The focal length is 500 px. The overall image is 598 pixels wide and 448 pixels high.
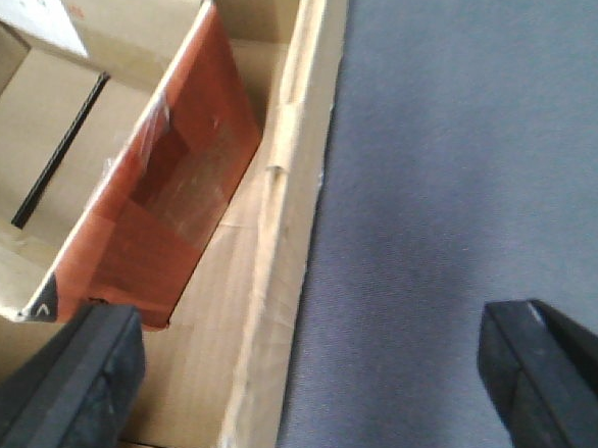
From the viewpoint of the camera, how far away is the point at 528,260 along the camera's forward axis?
330 mm

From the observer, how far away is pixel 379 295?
0.331 m

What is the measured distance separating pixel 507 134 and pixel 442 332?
14.6 cm

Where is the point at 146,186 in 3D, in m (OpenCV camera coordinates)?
(-0.070, -0.017, 0.232)

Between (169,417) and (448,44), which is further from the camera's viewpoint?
(448,44)

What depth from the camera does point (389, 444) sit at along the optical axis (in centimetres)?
31.2

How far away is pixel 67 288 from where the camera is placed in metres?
0.203

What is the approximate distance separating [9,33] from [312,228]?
0.242 m

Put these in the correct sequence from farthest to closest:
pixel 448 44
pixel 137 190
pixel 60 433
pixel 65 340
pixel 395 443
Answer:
pixel 448 44 → pixel 395 443 → pixel 137 190 → pixel 65 340 → pixel 60 433

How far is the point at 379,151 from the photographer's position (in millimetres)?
353

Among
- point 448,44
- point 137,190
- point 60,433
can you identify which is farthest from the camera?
point 448,44

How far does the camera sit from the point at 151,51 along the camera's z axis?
0.269 meters

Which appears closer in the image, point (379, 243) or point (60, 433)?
point (60, 433)

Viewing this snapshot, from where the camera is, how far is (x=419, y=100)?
36.4 cm

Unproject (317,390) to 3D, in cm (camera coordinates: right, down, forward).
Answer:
(1.2, 10.5, 32.4)

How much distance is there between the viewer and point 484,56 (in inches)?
14.58

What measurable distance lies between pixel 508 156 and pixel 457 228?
64 mm

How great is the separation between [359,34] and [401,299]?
19.9 centimetres

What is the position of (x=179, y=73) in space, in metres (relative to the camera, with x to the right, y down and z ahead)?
(-0.053, -0.067, 0.222)

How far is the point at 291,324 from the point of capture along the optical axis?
0.985 ft

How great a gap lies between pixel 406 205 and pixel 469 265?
2.23 inches

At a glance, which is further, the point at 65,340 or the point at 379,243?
the point at 379,243
